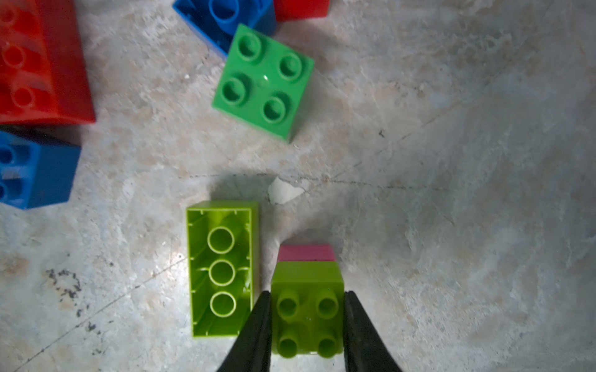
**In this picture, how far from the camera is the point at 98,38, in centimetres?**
roughly 10.9 cm

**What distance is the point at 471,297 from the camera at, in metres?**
roughly 0.141 m

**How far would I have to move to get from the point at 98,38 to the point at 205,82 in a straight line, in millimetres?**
roughly 56 mm

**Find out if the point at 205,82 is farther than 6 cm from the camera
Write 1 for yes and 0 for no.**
1

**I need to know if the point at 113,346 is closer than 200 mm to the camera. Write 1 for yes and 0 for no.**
1

